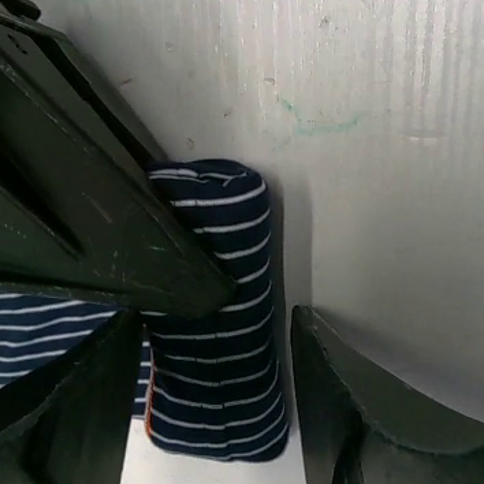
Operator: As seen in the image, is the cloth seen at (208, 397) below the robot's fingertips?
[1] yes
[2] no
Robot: [1] yes
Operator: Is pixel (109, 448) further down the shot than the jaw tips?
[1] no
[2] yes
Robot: [2] yes
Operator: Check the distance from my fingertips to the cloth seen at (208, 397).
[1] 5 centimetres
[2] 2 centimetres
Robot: [2] 2 centimetres
